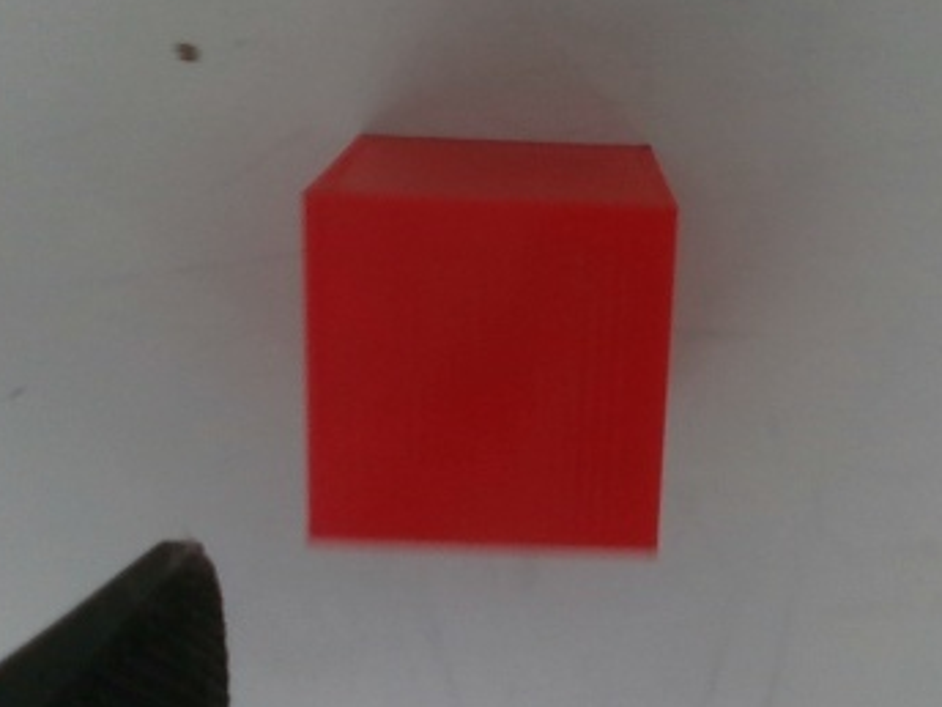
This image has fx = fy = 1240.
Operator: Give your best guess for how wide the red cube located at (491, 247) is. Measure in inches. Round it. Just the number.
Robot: 2
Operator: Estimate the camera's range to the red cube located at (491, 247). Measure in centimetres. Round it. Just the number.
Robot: 16
